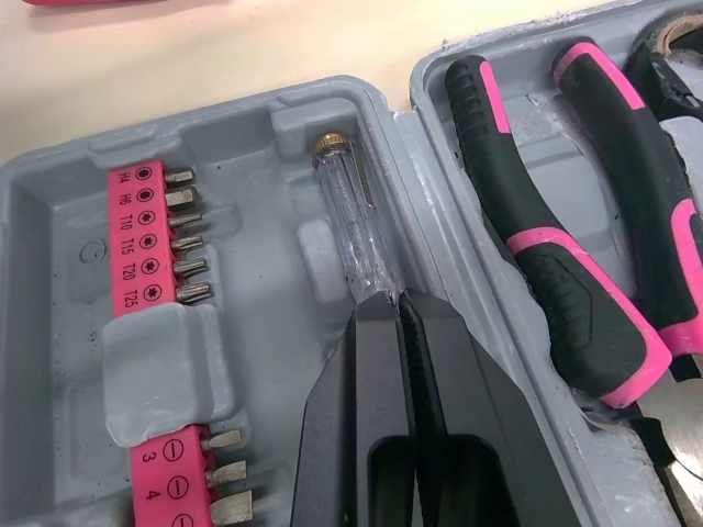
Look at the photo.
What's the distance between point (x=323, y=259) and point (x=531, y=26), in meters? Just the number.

0.099

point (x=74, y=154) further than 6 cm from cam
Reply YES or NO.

YES.

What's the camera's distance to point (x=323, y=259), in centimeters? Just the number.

11.9

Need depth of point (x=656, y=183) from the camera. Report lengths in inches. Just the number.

4.5

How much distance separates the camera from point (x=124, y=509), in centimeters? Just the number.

9.5

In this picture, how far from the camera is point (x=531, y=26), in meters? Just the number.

0.135

